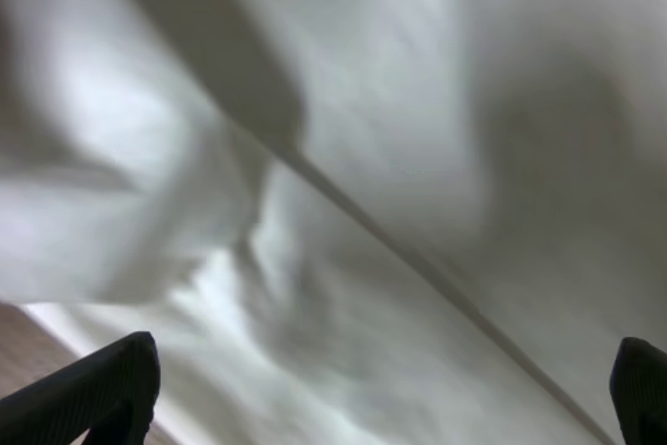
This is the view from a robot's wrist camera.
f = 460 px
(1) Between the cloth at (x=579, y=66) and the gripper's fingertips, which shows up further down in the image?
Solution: The gripper's fingertips are further down in the image.
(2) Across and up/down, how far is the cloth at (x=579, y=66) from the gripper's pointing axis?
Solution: The gripper should go 85 mm to the right and 42 mm up.
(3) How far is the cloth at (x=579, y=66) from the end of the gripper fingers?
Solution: It's 167 mm.
